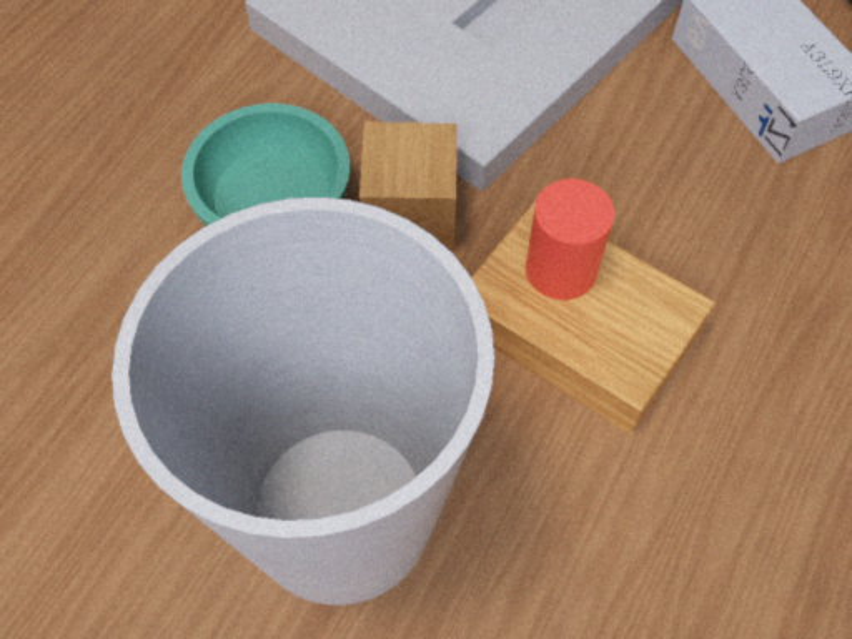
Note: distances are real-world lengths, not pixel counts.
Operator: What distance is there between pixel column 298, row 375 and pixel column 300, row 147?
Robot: About 104mm
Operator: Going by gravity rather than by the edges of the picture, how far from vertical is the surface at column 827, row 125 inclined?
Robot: About 0 degrees
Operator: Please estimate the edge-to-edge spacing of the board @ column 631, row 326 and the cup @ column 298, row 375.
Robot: About 40mm
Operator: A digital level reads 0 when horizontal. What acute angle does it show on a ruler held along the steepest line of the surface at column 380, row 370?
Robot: About 83 degrees
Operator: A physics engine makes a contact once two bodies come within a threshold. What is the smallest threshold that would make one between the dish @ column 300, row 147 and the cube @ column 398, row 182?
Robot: About 5mm
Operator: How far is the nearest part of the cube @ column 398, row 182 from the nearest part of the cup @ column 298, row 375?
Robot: About 58mm
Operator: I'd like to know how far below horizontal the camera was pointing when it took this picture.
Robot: About 61 degrees
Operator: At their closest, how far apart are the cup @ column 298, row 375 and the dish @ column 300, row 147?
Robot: About 55mm
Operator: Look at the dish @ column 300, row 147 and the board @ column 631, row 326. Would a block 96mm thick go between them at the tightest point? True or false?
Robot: False
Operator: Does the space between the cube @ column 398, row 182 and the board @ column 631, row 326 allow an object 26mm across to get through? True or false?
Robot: False
